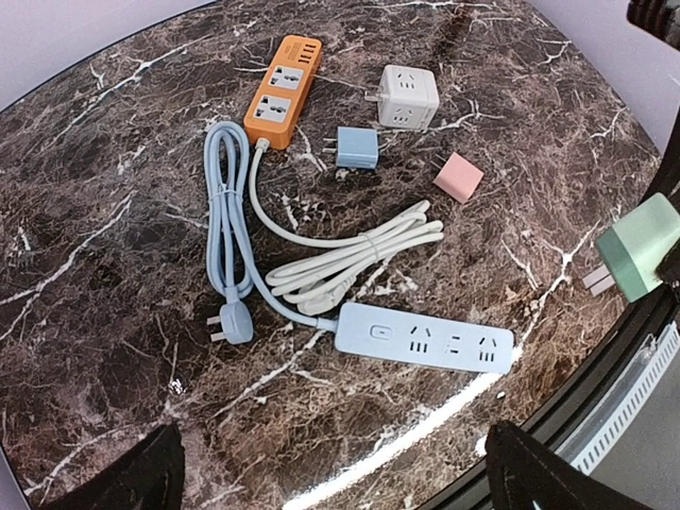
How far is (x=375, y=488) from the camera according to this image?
0.957 feet

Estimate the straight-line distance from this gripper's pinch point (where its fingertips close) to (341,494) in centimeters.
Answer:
25.5

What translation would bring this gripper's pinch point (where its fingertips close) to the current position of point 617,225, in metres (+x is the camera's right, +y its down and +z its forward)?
(0.134, -0.069, 0.044)

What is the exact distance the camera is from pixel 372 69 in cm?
43.6

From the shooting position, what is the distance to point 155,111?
38.6 centimetres

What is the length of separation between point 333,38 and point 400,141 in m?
0.193

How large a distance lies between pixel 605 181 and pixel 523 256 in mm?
230

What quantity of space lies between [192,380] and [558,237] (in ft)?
1.439

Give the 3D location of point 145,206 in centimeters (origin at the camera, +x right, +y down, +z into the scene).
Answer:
(-19.7, -5.3, 34.9)

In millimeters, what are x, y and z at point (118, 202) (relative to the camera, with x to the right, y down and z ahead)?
(-231, -59, 348)

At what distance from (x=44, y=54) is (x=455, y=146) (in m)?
0.603

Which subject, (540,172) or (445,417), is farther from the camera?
(540,172)

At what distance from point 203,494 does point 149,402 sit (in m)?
0.101

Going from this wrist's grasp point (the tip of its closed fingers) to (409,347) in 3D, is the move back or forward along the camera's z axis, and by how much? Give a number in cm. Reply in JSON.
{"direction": "forward", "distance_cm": 21.5}

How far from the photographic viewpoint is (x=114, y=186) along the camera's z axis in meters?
0.352

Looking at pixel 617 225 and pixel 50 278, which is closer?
pixel 617 225

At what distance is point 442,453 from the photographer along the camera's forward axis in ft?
1.006

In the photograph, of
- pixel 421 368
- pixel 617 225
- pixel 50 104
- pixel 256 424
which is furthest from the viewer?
pixel 50 104

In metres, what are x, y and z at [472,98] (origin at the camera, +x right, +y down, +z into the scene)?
(0.193, -0.216, 0.441)

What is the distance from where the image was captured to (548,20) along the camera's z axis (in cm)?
55.6

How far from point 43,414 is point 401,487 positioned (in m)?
0.370

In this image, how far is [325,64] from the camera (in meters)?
0.431

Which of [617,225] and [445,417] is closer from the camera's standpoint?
[617,225]

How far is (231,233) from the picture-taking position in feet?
1.055

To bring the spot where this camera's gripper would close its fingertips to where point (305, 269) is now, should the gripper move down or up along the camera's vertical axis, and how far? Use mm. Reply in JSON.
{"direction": "up", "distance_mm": 43}

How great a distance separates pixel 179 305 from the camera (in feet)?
1.065

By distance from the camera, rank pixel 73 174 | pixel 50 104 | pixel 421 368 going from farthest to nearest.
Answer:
1. pixel 50 104
2. pixel 73 174
3. pixel 421 368
